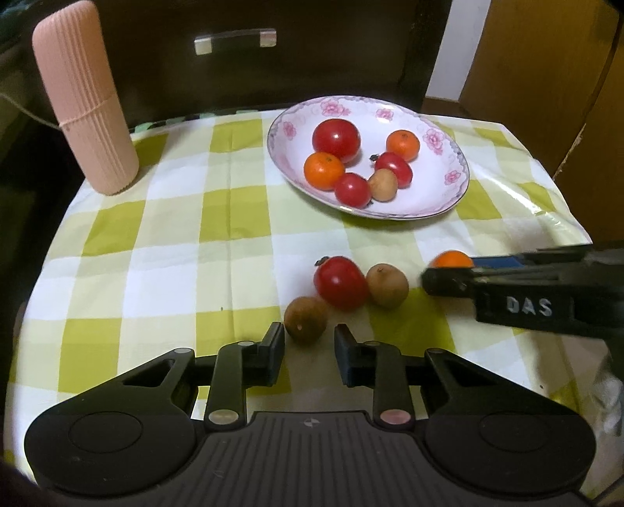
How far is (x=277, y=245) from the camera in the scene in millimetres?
213

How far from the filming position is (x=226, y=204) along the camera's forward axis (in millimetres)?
233

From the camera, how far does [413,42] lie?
0.956 feet

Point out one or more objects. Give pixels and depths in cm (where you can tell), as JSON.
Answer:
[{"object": "ribbed pink cylinder", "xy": [84, 98]}, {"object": "white floral plate", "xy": [449, 156], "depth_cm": 25.0}, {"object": "lighter brown fruit", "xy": [387, 285], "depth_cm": 17.7}, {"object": "red tomato", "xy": [342, 282], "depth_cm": 17.4}, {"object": "dark brown fruit", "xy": [305, 320], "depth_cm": 16.5}, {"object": "metal handle", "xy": [233, 39], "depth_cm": 24.2}]

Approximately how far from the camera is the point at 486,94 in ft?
2.191

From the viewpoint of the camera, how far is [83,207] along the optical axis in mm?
223

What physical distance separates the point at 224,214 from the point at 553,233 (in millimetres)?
336

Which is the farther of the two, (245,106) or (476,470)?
(245,106)

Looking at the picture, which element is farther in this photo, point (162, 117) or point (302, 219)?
point (162, 117)

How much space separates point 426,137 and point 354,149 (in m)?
0.098

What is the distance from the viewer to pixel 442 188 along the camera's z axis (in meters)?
0.238

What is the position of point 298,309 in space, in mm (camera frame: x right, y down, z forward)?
(-7, 26, 166)

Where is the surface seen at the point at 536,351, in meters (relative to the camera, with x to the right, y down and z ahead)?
(0.181, 0.070, 0.174)

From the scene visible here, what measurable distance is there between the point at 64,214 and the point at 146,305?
18.4cm

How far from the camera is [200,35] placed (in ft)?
0.776

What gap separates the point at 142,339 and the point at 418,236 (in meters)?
0.220

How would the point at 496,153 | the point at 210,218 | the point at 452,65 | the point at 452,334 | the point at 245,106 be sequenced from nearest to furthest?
the point at 452,334
the point at 210,218
the point at 496,153
the point at 245,106
the point at 452,65

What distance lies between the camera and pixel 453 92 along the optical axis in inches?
30.60
